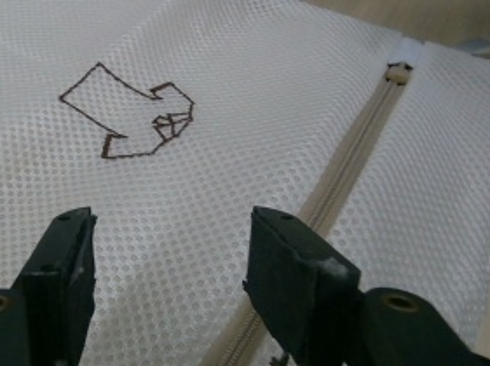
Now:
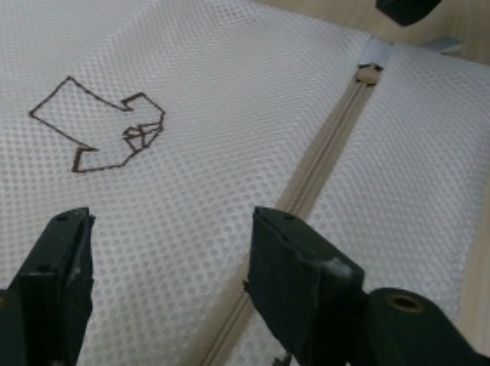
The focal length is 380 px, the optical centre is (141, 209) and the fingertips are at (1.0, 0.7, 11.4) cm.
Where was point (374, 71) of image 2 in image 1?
[404, 70]
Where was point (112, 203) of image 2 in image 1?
[142, 190]
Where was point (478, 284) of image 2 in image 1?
out of view
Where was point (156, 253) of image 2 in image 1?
[185, 242]
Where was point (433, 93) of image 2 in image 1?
[464, 94]
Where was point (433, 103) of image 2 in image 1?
[464, 105]
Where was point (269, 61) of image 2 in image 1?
[299, 56]
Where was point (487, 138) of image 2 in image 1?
out of view
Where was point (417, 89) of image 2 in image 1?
[448, 90]
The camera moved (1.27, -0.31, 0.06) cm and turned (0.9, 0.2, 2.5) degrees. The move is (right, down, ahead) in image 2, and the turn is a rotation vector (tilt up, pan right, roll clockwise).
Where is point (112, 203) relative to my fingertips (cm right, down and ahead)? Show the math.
Match in image 1: (142, 190)
Lens distortion: small
Without the rotation = (142, 190) rotated by (-0.9, -0.2, -2.5) degrees = (140, 196)
Shift in x = 140 - 112 = 28 px
Pixels from centre = 140 - 141 = -1 px
Depth = (focal length · move right - pixels from centre · move ahead) / shift = (380 · 1.27 - (-1) · 0.06) / 28 = (482.6 - (-0.06)) / 28 = 482.66 / 28 = 17.2 cm
Right of the camera = (x - centre x) · depth / focal length = (112 - 141) · 17.2 / 380 = -1.3 cm
Down from the camera = (y - centre y) · depth / focal length = (203 - 209) · 17.2 / 380 = -0.3 cm
Offset = (right, down, depth) - fingertips = (-1.3, -0.3, 17.2) - (1.0, 0.7, 11.4) = (-2.3, -1.0, 5.8) cm
Would the fingertips close on that exact spot? no
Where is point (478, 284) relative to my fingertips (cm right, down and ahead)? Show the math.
Match in image 1: out of view, so can't triangulate
Estimated depth ≈ 15.1 cm
Right of the camera ≈ 13.6 cm
Down from the camera ≈ 3.0 cm
Offset = (right, down, depth) - fingertips = (13.6, 3.0, 15.1) - (1.0, 0.7, 11.4) = (12.6, 2.3, 3.7) cm
Would the fingertips close on that exact spot? no
